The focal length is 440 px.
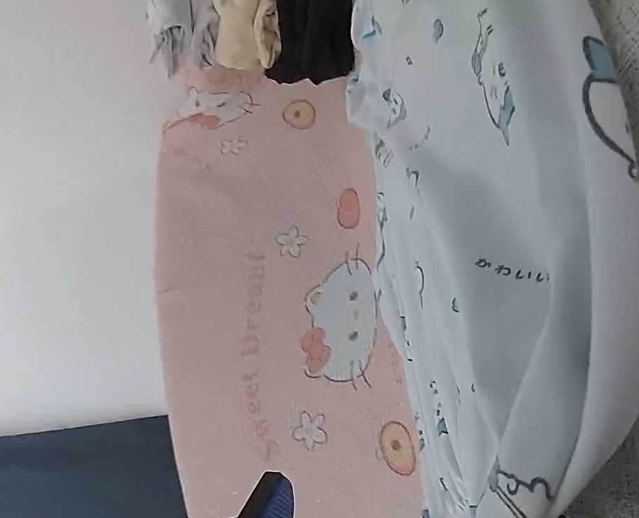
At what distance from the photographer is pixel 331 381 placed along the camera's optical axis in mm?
582

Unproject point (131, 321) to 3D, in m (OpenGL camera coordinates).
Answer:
(-0.370, -0.103, -0.803)

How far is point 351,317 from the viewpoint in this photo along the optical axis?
0.594 meters

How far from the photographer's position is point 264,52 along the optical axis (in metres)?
0.457

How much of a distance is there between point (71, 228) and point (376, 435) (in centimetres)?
75.5

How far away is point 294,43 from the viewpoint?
1.463 ft

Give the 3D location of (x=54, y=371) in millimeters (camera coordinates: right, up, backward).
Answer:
(-563, -191, -778)

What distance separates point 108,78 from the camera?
0.843 metres

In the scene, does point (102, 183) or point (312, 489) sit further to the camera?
point (102, 183)

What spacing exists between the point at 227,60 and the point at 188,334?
45.5 cm

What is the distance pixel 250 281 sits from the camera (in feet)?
2.377

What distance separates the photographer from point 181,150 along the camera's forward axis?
2.824 ft

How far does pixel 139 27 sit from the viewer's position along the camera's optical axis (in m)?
0.828

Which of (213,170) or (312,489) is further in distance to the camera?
(213,170)

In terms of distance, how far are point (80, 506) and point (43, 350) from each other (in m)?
0.323

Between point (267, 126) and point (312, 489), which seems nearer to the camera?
point (312, 489)

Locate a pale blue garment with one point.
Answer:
(502, 220)

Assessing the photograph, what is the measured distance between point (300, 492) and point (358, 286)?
0.304 metres

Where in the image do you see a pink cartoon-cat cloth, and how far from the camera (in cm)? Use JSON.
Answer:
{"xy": [281, 320], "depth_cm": 67.1}
